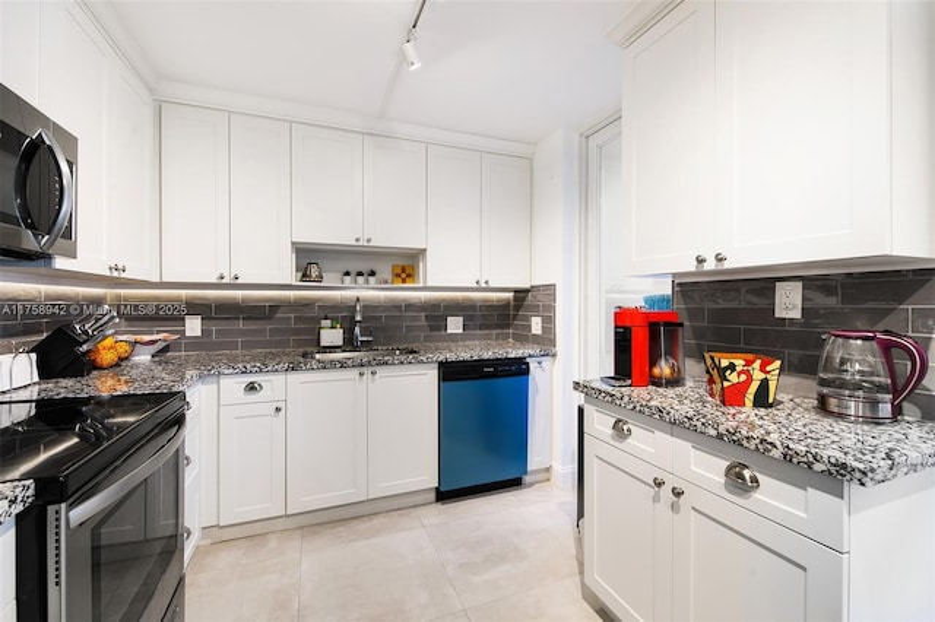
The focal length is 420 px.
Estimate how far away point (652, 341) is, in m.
1.63
